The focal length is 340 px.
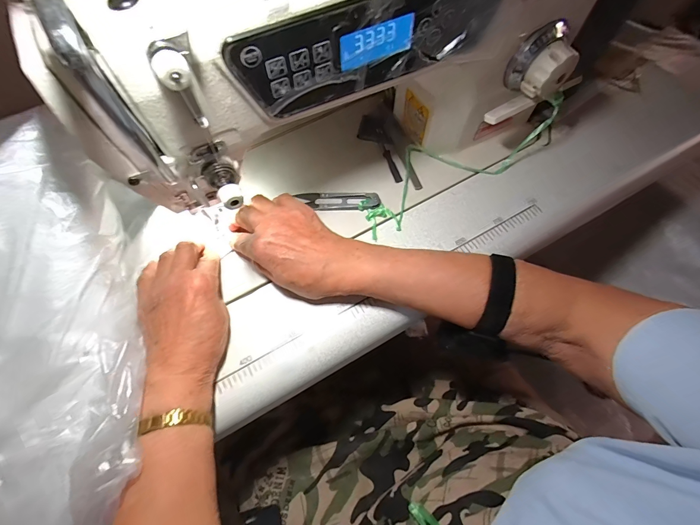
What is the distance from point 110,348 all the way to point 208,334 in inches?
2.66

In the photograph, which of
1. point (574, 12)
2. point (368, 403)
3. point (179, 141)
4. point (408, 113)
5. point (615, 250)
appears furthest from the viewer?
point (615, 250)

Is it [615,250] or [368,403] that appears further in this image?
[615,250]

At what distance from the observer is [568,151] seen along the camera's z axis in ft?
1.363

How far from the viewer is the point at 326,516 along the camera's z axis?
42.4 cm

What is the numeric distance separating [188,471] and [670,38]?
0.923 metres

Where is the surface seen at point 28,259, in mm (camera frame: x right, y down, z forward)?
(-247, -3, 259)

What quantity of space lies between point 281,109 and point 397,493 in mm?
403

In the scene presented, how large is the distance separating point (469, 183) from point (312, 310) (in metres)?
0.228

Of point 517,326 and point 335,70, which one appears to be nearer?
point 335,70

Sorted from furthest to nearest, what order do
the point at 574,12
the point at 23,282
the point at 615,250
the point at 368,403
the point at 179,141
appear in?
1. the point at 615,250
2. the point at 368,403
3. the point at 574,12
4. the point at 23,282
5. the point at 179,141

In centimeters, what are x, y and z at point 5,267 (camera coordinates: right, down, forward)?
(-25.6, 0.4, 25.1)

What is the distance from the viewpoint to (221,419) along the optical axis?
29.8cm

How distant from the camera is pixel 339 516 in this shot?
0.422 meters

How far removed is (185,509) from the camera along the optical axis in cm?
22.2

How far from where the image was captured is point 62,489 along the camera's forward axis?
0.254 m

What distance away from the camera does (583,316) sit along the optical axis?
0.266m

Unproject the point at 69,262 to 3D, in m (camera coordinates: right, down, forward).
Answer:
(-0.226, 0.000, 0.272)

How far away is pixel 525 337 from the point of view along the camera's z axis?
0.296m

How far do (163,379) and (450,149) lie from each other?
0.364m

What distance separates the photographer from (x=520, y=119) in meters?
0.410

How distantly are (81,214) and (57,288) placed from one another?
2.45 inches

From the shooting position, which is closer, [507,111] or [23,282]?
[23,282]
